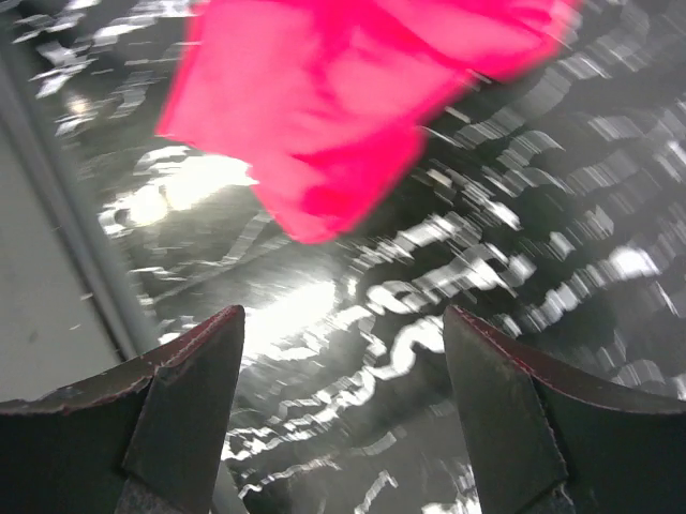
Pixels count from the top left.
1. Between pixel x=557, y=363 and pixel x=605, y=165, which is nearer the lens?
Pixel x=557, y=363
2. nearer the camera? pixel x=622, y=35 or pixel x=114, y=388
Pixel x=114, y=388
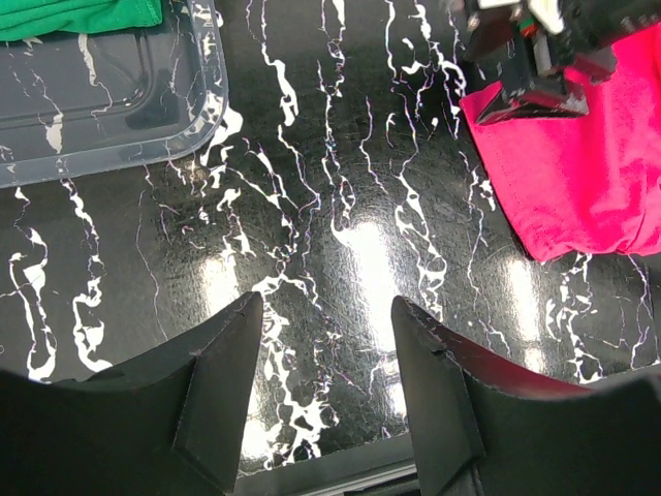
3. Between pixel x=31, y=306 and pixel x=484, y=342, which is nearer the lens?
Pixel x=31, y=306
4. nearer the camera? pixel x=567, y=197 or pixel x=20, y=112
Pixel x=20, y=112
